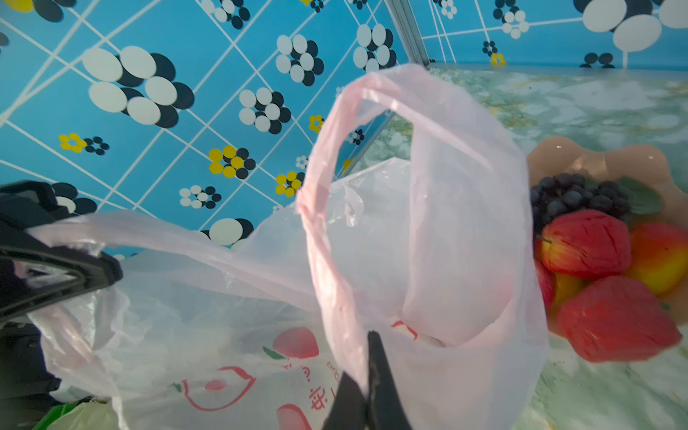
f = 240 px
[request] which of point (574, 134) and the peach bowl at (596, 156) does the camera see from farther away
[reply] Point (574, 134)
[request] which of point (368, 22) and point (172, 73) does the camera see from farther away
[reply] Point (368, 22)
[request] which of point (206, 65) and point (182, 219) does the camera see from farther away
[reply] Point (182, 219)
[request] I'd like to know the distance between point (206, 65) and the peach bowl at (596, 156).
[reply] 0.686 metres
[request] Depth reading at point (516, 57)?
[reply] 0.551 metres
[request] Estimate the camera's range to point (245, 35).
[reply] 0.501 metres
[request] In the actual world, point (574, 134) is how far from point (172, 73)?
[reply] 0.737 metres
